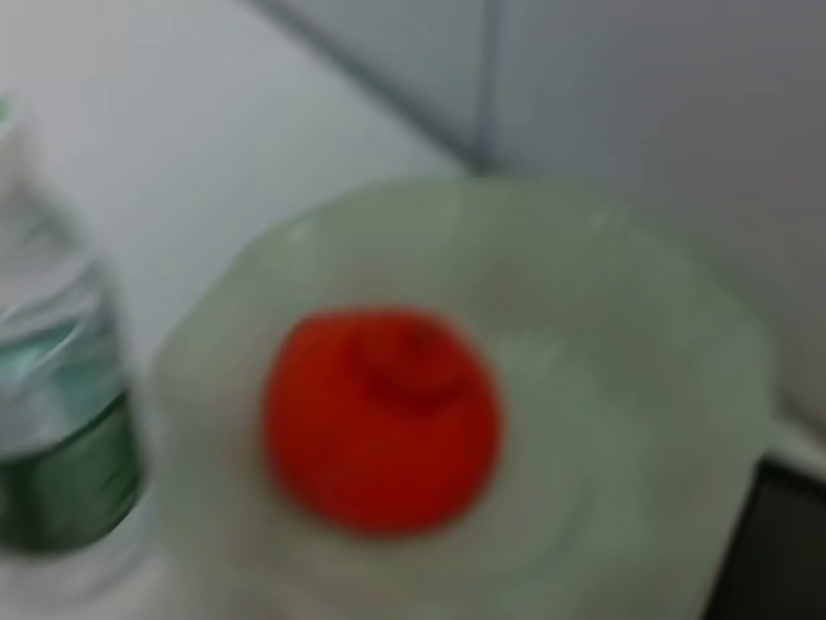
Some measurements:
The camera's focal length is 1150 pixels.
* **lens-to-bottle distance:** 31.8 cm
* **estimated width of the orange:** 8.1 cm
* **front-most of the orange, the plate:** The orange
